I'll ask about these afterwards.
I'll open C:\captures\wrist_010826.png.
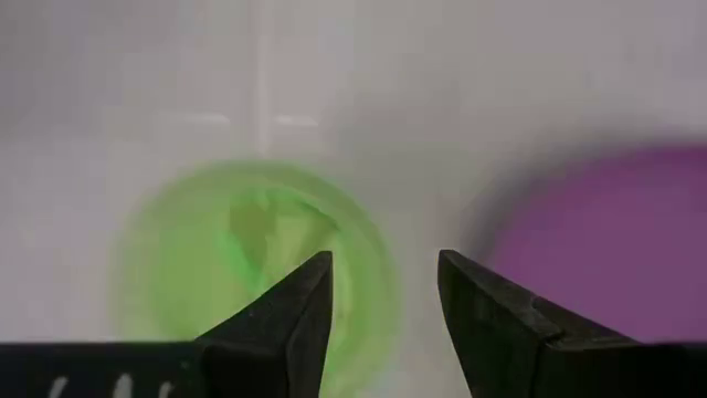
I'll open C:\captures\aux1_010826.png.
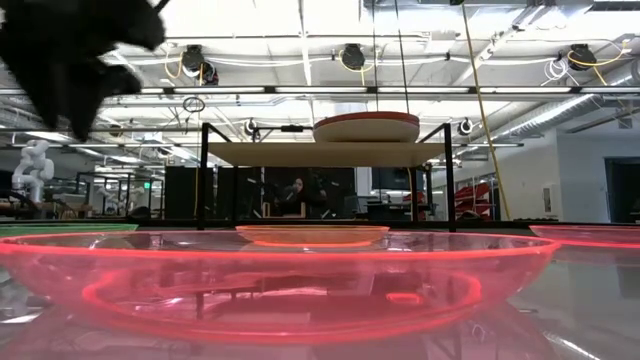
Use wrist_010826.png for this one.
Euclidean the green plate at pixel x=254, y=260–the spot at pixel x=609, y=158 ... 192 millimeters
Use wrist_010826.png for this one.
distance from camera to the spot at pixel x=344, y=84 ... 174 millimeters
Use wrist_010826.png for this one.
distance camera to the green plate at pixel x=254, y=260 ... 186 millimeters
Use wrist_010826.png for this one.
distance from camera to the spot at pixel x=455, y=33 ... 172 millimeters
